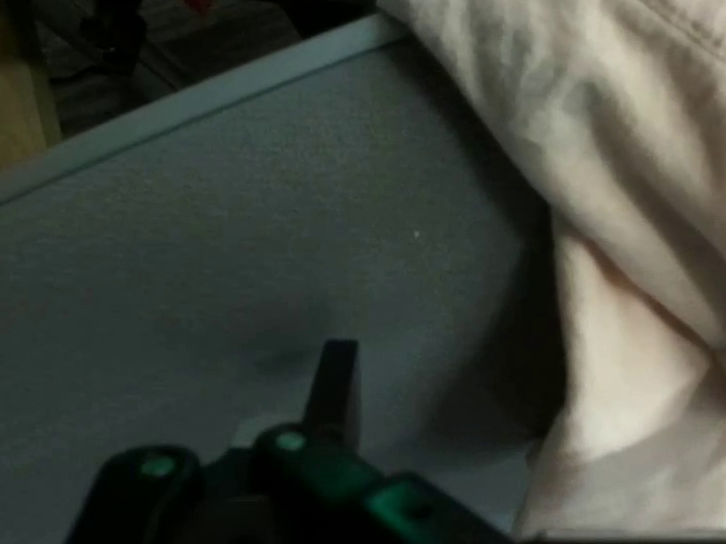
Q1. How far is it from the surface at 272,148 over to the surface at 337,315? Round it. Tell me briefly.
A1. Around 0.04 m, point to point.

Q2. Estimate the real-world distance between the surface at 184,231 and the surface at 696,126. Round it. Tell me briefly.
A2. roughly 0.11 m

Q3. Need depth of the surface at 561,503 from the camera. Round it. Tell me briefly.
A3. 0.16 m from the camera.

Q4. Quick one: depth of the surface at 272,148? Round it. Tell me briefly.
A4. Estimated at 0.16 m.

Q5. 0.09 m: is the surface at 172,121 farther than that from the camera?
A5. yes

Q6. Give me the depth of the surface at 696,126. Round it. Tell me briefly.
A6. About 0.13 m from the camera.

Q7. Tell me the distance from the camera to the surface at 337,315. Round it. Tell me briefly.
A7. It's about 0.17 m away.

